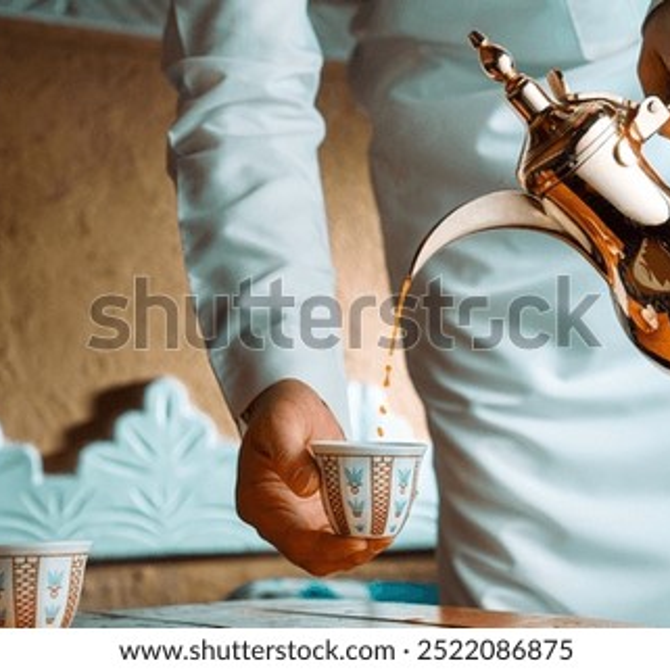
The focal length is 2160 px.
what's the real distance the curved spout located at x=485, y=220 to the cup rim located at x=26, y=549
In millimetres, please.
Roughly 308 millimeters
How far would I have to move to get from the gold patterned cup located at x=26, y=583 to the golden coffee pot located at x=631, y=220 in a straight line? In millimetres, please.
Roughly 384 millimeters
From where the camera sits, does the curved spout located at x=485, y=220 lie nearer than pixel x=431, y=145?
Yes
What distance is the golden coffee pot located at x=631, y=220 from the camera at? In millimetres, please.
Roughly 1130 millimeters
